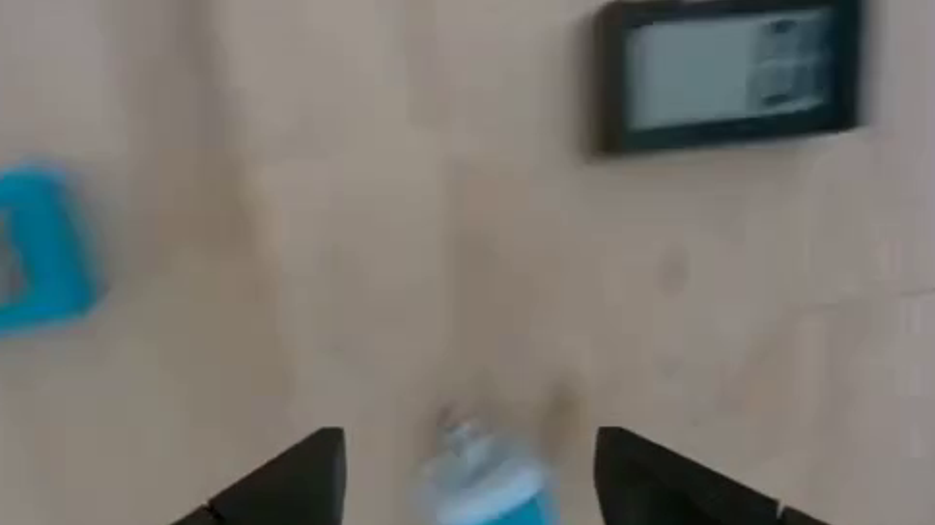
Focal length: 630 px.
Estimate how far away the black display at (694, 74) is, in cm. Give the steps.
Real size ~ 6.2 cm
Edges: (594, 79), (861, 67)
Size in pixels = sqrt((861 - 594)**2 + (79 - 67)**2) = 267 px
Depth = focal length * real size / size in pixels = 630 * 6.2 / 267 = 14.6 cm
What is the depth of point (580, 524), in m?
0.19
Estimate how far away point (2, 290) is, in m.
0.14
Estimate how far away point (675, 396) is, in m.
0.18
